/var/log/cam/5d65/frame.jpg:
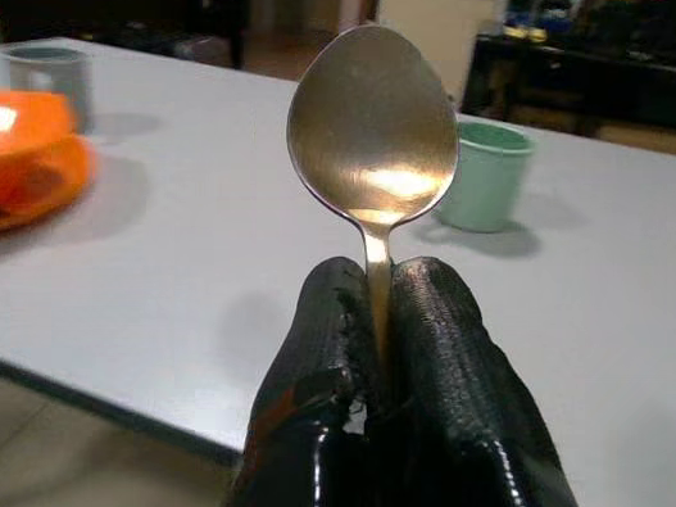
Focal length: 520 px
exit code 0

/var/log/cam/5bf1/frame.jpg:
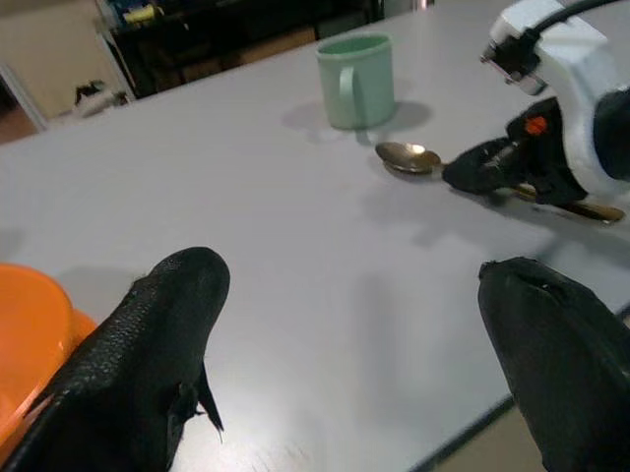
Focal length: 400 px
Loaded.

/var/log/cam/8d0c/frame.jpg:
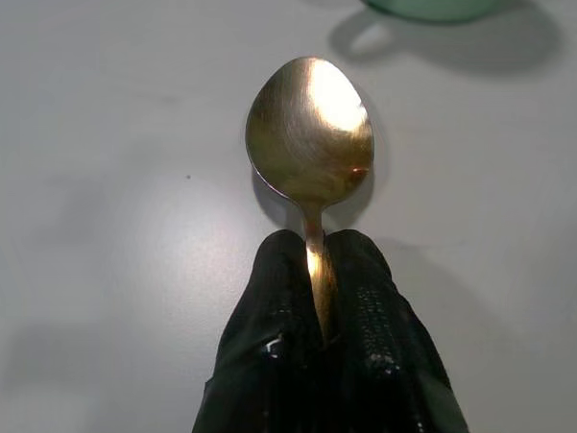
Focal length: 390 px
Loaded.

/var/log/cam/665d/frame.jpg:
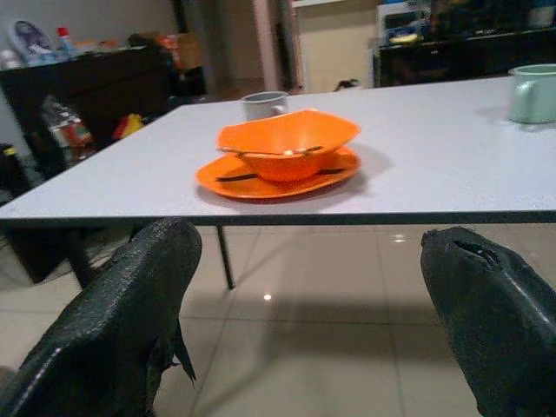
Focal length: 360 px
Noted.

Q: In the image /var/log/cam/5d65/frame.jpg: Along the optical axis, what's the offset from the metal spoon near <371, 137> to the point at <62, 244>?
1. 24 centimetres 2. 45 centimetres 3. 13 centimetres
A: 1. 24 centimetres
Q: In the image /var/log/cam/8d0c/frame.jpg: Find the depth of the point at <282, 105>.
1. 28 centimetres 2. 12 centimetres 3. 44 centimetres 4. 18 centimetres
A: 2. 12 centimetres
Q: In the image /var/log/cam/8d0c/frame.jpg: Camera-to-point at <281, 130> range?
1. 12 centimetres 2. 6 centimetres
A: 1. 12 centimetres
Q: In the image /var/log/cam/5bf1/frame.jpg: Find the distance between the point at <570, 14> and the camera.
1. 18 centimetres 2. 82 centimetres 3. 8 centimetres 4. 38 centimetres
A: 1. 18 centimetres
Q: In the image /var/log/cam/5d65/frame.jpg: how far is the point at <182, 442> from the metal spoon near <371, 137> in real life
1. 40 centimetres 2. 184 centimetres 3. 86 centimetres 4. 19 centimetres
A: 4. 19 centimetres
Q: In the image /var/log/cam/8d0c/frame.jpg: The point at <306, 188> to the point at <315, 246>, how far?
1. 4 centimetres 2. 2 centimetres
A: 2. 2 centimetres
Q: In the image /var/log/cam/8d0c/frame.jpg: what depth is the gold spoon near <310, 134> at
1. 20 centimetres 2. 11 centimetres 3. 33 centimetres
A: 2. 11 centimetres
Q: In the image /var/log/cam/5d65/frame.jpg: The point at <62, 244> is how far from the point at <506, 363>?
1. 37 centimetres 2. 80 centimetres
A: 1. 37 centimetres
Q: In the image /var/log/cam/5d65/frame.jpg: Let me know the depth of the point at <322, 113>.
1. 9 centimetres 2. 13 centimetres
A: 2. 13 centimetres
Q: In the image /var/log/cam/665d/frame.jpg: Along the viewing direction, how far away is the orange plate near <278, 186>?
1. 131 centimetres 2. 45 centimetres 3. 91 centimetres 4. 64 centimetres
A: 2. 45 centimetres
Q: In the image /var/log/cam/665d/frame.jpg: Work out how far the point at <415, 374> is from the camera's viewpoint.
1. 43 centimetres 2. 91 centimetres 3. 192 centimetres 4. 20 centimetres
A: 2. 91 centimetres
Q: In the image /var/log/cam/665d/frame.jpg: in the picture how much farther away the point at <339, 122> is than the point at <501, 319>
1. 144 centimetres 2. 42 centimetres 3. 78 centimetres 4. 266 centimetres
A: 2. 42 centimetres
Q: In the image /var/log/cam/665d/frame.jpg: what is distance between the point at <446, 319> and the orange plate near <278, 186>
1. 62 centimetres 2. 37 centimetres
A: 2. 37 centimetres
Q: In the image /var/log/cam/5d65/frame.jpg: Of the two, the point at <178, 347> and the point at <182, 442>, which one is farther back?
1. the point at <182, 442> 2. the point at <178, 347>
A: 2. the point at <178, 347>
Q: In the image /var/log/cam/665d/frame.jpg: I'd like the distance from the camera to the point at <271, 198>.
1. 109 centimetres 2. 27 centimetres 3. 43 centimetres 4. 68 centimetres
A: 3. 43 centimetres
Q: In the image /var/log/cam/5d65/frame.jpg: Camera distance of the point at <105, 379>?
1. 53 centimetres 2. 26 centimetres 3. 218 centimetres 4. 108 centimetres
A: 2. 26 centimetres
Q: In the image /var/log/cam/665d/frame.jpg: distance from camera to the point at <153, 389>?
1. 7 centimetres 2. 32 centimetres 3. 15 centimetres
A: 1. 7 centimetres
